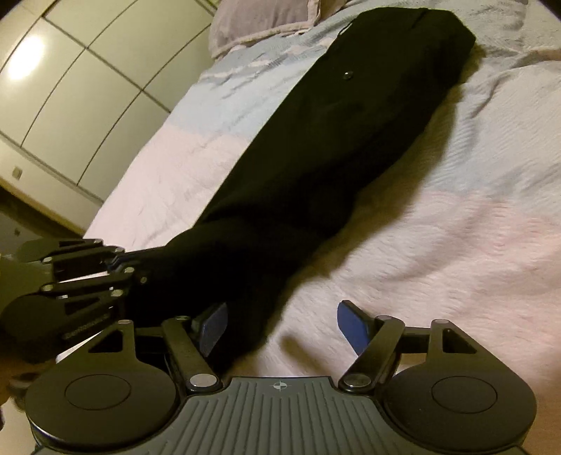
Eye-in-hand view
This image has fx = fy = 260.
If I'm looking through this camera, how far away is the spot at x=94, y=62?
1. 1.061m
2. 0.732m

1

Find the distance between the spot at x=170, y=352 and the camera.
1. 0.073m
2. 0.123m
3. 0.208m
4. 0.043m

1

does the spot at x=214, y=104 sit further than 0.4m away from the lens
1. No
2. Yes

2

